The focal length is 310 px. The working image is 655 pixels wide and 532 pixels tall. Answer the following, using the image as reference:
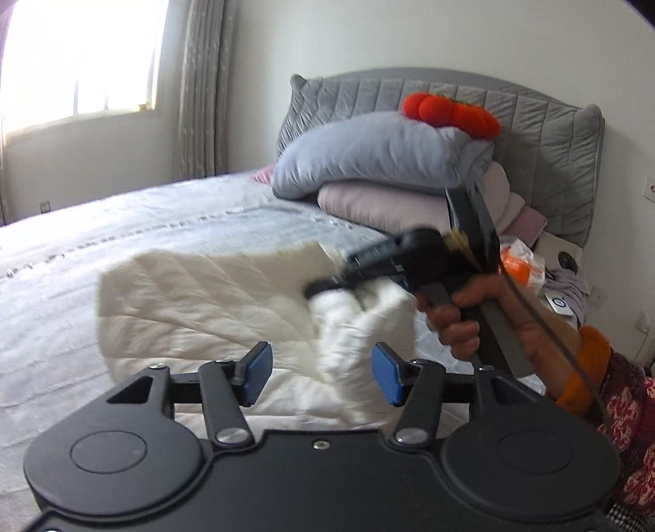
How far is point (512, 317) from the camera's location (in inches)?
8.50

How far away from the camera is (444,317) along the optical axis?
0.228 m

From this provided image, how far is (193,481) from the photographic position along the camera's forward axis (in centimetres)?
4.4

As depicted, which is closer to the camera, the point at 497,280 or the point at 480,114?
the point at 497,280

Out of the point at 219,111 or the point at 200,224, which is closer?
the point at 200,224

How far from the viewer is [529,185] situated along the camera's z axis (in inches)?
35.62

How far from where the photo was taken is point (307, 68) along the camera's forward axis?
162.3 centimetres

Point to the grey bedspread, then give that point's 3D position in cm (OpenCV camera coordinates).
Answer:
(82,246), at (-67.6, -8.7, 65.8)

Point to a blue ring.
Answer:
[560,304]

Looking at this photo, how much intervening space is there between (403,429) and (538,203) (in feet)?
3.880

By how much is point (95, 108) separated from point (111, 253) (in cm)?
205.3

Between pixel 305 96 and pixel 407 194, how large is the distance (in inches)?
47.82

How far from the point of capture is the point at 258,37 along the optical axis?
71.59 inches

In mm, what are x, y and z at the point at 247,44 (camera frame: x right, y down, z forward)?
(-607, -1929, 1910)

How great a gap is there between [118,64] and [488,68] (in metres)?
2.581

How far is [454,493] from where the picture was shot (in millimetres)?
41

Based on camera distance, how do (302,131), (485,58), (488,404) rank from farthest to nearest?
1. (302,131)
2. (485,58)
3. (488,404)

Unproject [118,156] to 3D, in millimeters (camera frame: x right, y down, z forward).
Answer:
(-1576, -939, 1837)

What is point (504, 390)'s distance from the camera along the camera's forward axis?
0.079 m
